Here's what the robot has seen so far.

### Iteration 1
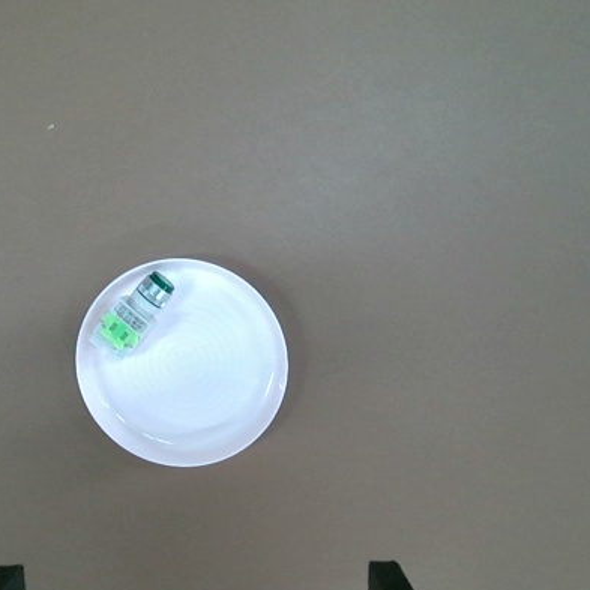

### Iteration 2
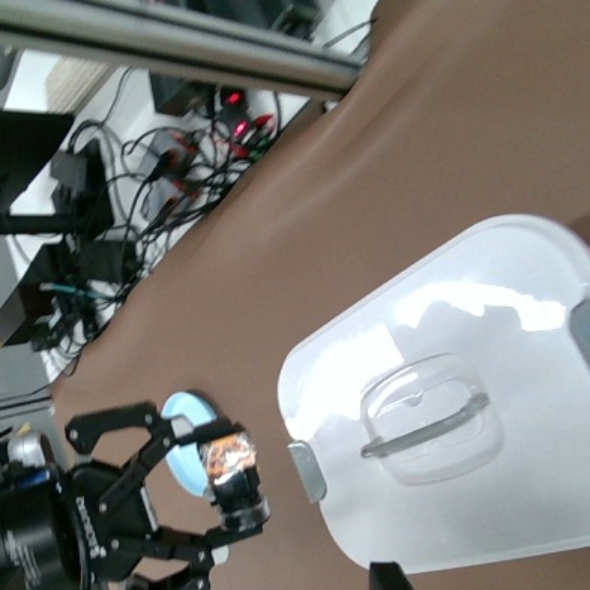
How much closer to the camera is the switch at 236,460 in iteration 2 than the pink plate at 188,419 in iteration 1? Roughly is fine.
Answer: 5 inches

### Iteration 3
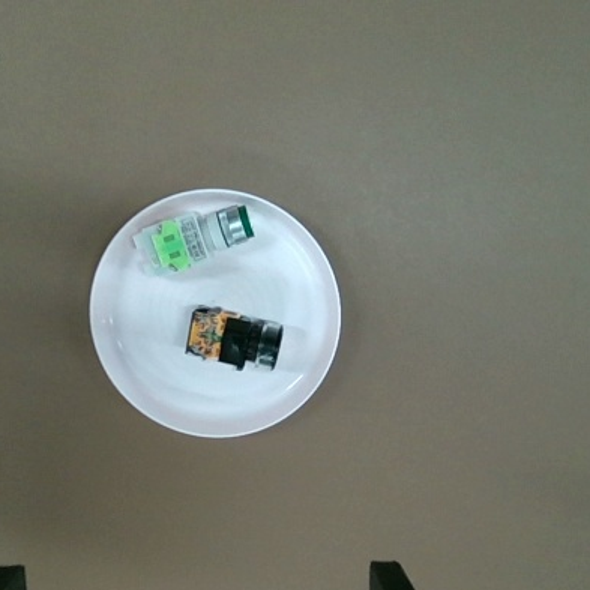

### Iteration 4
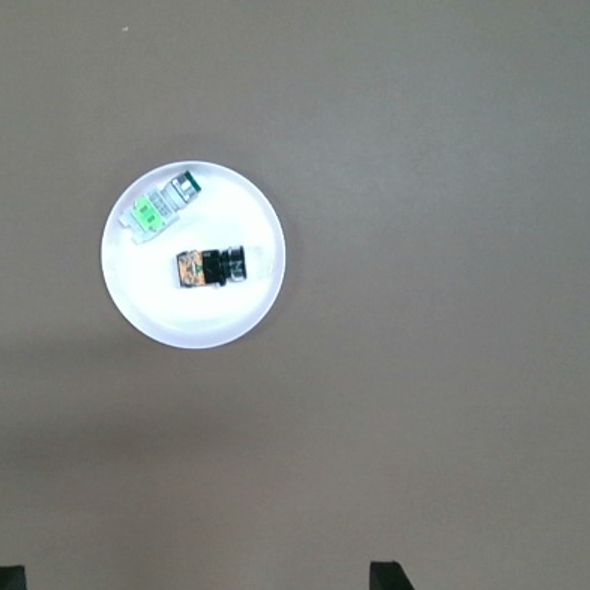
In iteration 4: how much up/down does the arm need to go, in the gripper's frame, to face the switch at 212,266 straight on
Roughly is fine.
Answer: Up 4 inches
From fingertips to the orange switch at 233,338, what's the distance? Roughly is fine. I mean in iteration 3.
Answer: 10 inches
